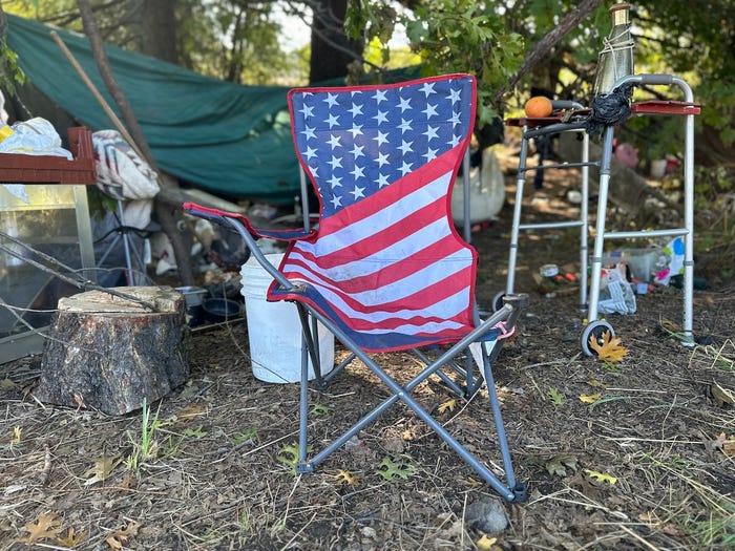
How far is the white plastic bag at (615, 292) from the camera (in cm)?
303.9
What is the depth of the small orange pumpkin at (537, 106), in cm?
253.9
